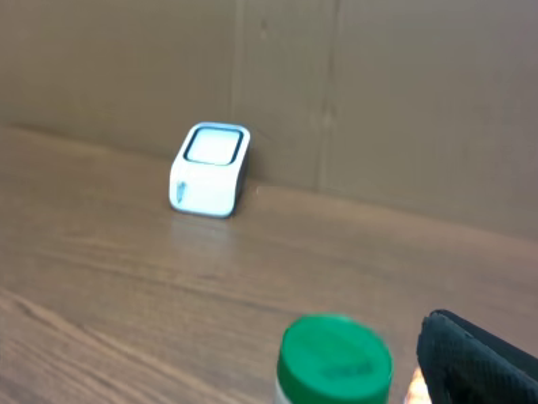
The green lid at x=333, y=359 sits nineteen centimetres from the gripper's fingertips.
